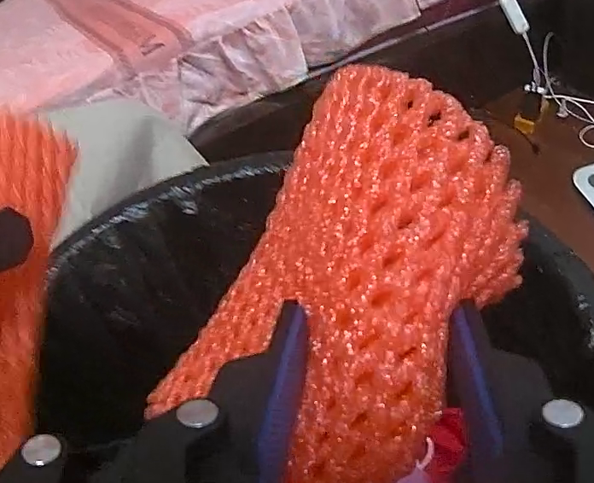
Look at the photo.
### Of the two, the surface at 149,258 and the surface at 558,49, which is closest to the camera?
The surface at 149,258.

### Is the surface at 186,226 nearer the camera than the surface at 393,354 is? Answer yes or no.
No.

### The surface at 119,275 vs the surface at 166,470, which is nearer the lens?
The surface at 166,470.

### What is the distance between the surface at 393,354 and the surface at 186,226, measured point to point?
Around 9.7 inches.

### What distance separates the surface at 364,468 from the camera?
Around 3.9 inches.

